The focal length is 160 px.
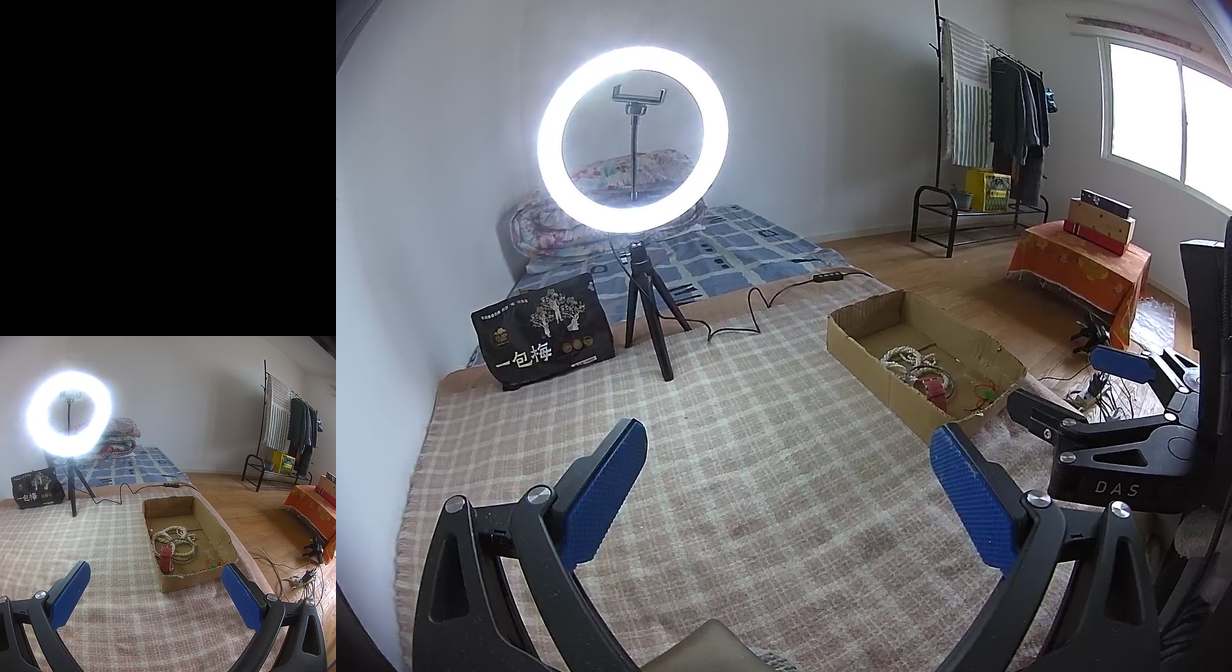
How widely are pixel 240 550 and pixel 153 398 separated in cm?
163.2

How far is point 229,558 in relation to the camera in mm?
323

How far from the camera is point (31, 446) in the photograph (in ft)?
2.424

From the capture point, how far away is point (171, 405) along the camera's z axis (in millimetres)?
1482

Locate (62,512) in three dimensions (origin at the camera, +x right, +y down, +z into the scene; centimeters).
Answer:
(-37.0, 2.3, 47.4)

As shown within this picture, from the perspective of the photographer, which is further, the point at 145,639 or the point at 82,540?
the point at 82,540

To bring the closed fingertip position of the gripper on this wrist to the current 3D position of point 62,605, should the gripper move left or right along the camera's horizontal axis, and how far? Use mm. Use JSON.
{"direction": "left", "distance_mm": 45}

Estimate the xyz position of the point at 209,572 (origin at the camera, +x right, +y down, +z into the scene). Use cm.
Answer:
(7.7, 12.1, 26.1)

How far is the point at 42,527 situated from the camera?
15.35 inches

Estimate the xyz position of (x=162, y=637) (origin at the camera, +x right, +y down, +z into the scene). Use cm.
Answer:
(-0.4, 21.7, 19.3)

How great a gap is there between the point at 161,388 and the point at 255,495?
1.512 meters

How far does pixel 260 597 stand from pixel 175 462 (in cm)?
185.8

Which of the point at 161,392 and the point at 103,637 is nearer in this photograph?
the point at 103,637

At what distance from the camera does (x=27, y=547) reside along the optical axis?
1.012 ft

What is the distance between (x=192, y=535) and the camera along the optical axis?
410mm

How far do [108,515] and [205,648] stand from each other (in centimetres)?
44.5

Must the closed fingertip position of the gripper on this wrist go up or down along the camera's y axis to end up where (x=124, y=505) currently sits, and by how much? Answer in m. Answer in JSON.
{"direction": "up", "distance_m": 0.043}

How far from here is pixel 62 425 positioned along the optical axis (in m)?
1.219

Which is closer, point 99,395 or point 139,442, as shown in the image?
point 99,395

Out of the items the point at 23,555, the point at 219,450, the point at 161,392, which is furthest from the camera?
the point at 219,450

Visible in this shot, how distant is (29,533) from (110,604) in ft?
1.206

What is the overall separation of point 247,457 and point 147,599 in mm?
1962

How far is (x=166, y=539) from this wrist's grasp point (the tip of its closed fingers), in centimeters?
27.3

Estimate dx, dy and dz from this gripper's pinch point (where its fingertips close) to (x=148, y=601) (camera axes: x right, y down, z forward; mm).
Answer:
(-25, 134, 128)

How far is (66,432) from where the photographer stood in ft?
1.282

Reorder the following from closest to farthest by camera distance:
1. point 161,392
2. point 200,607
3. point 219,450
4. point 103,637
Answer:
point 103,637, point 200,607, point 161,392, point 219,450

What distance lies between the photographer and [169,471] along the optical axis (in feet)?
3.149
